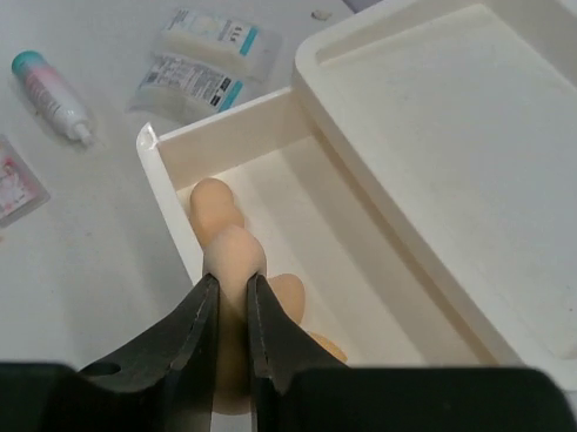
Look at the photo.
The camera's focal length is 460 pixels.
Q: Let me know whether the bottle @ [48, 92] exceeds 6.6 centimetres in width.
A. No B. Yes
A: A
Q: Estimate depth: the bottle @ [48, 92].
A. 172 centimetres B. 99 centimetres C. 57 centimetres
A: C
